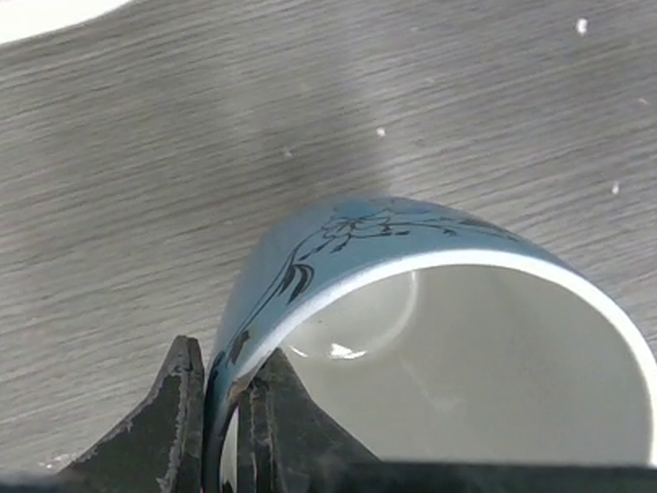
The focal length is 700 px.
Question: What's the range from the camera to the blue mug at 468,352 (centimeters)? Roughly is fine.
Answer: 19 cm.

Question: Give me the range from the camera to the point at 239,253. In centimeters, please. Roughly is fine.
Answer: 26 cm.

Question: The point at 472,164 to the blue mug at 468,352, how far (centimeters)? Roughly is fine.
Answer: 10 cm.

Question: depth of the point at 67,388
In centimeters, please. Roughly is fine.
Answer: 25 cm.

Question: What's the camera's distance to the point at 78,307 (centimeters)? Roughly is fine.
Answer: 25 cm.

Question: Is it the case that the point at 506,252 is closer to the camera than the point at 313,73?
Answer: Yes.

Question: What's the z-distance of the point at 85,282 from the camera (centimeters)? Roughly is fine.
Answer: 25 cm.

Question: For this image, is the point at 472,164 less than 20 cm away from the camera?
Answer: No.

